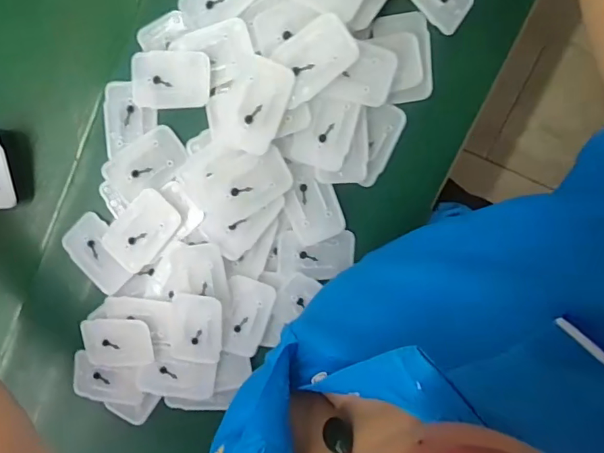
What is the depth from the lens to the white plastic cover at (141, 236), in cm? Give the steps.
Edge pixels: (169, 203), (116, 261)
Real size parallel to the image plane ≈ 6.8 cm
Apparent size = √((169 - 116)² + (261 - 203)²) = 79 px
Focal length ≈ 490 px
Depth = focal length · real size / apparent size = 490 · 6.8 / 79 = 42.2 cm
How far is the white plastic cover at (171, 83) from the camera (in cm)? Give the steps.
Edge pixels: (131, 79), (210, 79)
Real size parallel to the image plane ≈ 6.6 cm
Apparent size = 210 - 131 = 79 px
Depth = focal length · real size / apparent size = 490 · 6.6 / 79 = 40.9 cm
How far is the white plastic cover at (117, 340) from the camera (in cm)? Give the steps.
Edge pixels: (82, 341), (152, 342)
Real size parallel to the image plane ≈ 6.2 cm
Apparent size = √((152 - 82)² + (342 - 341)²) = 70 px
Depth = focal length · real size / apparent size = 490 · 6.2 / 70 = 43.4 cm
